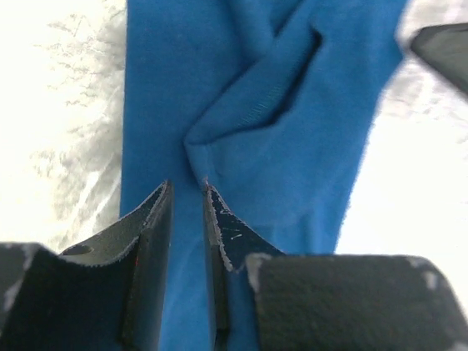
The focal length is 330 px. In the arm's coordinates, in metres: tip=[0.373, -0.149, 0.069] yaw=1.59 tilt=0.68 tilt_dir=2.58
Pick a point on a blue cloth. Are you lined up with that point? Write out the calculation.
Blue cloth: pixel (263, 52)
Spot straight below the gripper: (159, 160)
Error right in the picture ≈ 0.059 m
Error up in the picture ≈ 0.059 m
Picture right, in the arm's axes = (cos(yaw), sin(yaw)) = (cos(1.59), sin(1.59)) = (-0.019, 1.000)
Picture up, in the arm's axes = (-sin(yaw), cos(yaw)) = (-1.000, -0.019)
Move = error right × picture right + error up × picture up = 0.059 × (-0.019, 1.000) + 0.059 × (-1.000, -0.019) = (-0.060, 0.058) m
Target = tip + move = (0.373, -0.149) + (-0.060, 0.058) = (0.313, -0.091) m
Distance to move = √((-0.060)² + 0.058²) = 0.083 m
Lined up (within 0.02 m)? 0.083 ≥ 0.02, so no
